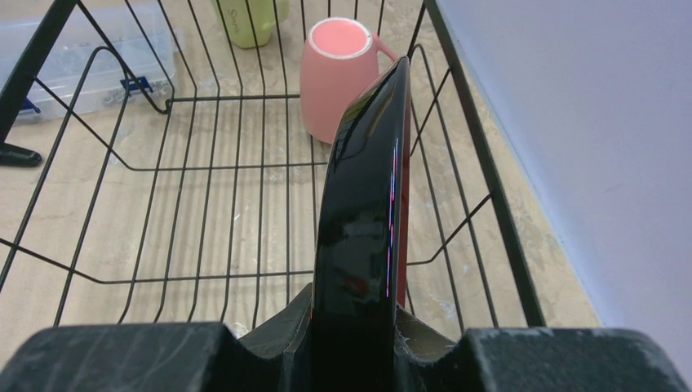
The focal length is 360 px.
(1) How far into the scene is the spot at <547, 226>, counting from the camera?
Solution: 38.2cm.
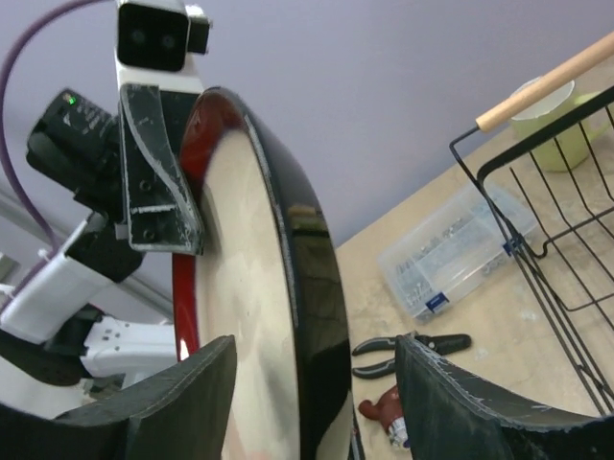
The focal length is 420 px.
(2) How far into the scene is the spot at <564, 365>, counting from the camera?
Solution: 40.9cm.
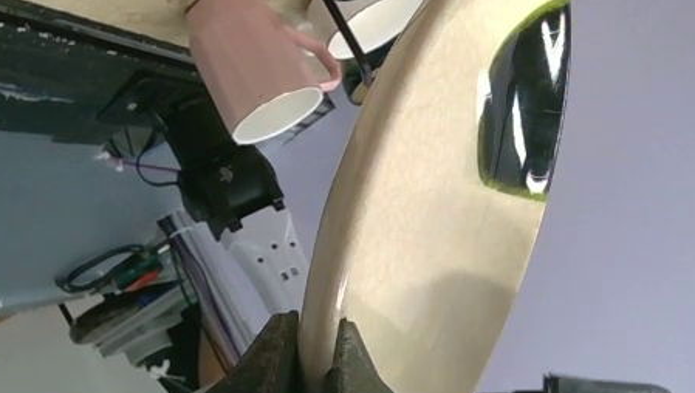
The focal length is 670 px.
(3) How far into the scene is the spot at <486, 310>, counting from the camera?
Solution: 21.6cm.
